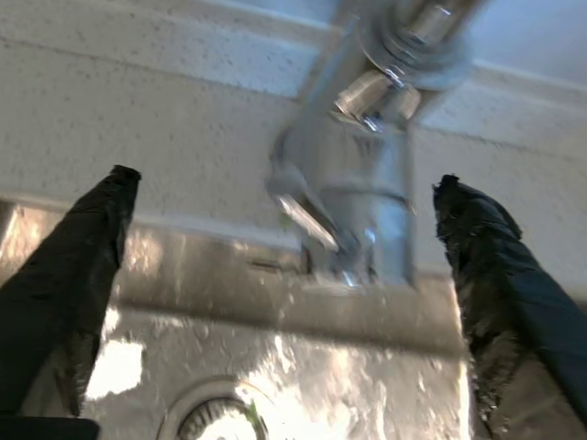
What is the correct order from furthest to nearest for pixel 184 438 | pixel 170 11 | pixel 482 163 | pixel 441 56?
1. pixel 184 438
2. pixel 482 163
3. pixel 170 11
4. pixel 441 56

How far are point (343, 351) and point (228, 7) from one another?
32.3 cm

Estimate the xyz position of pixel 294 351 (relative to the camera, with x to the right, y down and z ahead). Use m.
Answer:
(0.001, 0.121, 0.433)

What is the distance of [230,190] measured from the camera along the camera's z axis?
0.247 metres

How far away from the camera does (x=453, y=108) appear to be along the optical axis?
0.279 metres

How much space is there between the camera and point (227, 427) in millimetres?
399

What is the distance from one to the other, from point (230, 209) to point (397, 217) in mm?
98

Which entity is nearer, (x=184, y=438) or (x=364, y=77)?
(x=364, y=77)

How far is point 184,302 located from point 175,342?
0.165ft

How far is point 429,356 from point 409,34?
0.376 meters

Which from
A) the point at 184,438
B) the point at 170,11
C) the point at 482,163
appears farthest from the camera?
the point at 184,438

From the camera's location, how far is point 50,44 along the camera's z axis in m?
0.237

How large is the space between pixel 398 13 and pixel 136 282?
10.68 inches

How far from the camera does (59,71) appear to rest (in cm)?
23.9

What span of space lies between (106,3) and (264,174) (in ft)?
0.379

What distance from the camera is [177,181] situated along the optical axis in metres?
0.240

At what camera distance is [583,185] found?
1.010ft

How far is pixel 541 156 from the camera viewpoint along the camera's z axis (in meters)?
0.305

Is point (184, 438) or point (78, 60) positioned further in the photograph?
point (184, 438)

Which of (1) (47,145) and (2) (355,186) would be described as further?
(1) (47,145)

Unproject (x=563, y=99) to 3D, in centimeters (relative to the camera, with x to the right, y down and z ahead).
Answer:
(14.7, -6.6, 27.7)

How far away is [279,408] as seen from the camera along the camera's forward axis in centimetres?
41.4

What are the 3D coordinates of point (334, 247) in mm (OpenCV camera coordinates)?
(14, 9, 165)
